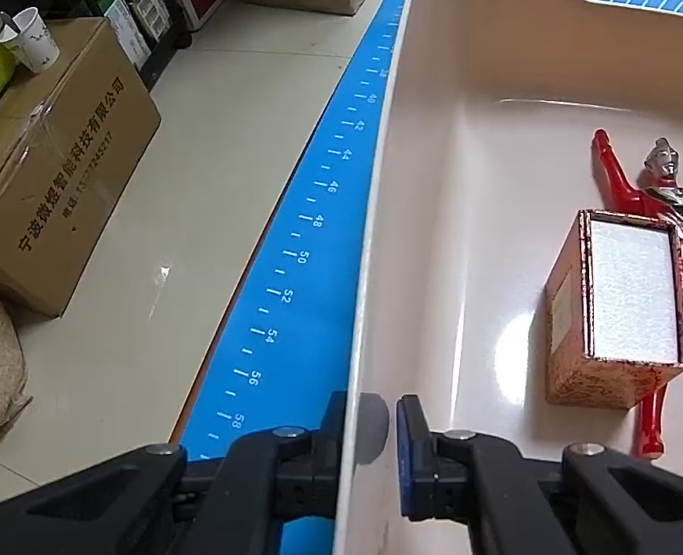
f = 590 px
Depth estimate for the point at (453,213), please.
about 0.256 meters
Between the point at (332,61) and the point at (568,113), what's closest to the camera?
the point at (568,113)
What's the distance from my viewpoint to the point at (128,293)?
about 0.808 meters
how far apart the point at (310,282) and the point at (568,113)
about 0.156 meters
Distance from camera to the point at (310,282): does it exceed 0.1 meters? (yes/no)
yes
